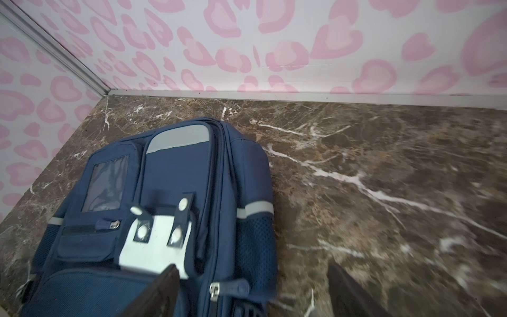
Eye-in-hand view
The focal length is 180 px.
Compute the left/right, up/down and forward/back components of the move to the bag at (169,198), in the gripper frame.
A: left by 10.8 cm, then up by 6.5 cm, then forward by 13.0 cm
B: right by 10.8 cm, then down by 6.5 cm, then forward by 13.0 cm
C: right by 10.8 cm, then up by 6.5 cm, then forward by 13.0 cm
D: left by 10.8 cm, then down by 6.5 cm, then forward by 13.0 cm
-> D
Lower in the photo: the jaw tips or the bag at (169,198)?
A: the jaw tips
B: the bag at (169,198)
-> A
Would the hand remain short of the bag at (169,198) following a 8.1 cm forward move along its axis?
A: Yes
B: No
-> A
